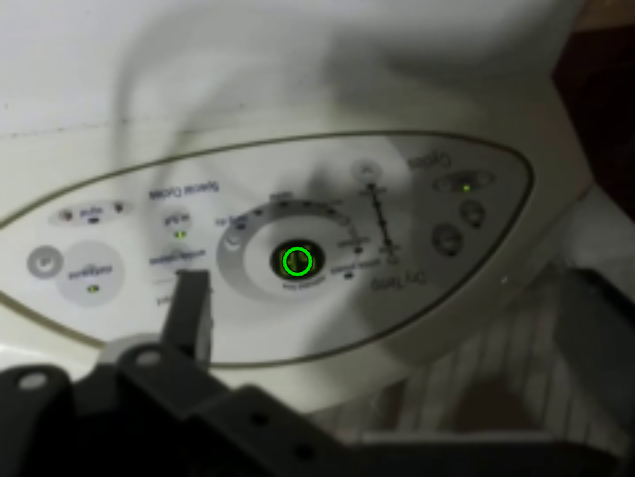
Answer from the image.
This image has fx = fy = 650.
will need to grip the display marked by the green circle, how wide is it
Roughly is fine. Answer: 3 centimeters
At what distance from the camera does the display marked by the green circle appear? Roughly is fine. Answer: 38 centimeters
